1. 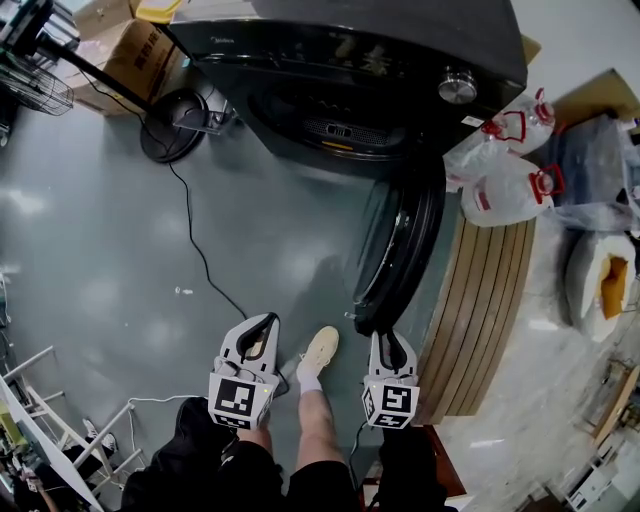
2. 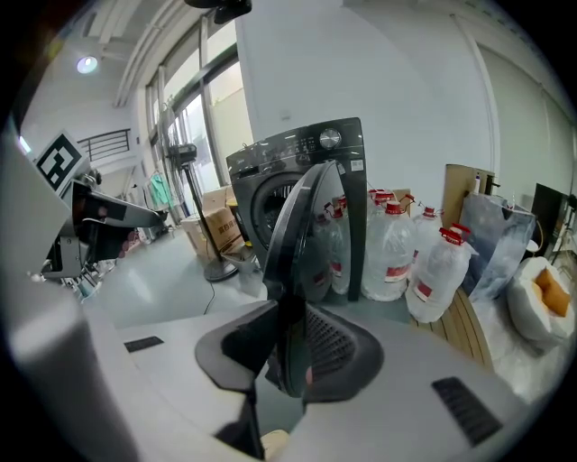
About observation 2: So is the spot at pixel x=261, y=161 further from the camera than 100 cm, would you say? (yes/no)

no

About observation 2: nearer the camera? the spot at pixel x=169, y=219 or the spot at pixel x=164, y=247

the spot at pixel x=164, y=247

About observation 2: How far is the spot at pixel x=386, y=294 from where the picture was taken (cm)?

63.7 cm

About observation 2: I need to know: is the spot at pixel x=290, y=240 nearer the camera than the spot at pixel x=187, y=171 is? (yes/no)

yes

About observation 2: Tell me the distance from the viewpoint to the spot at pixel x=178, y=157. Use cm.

78.5 cm

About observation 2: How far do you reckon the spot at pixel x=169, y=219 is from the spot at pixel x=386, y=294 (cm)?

484.2 cm

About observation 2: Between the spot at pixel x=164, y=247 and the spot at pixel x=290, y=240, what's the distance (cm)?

327.8 cm

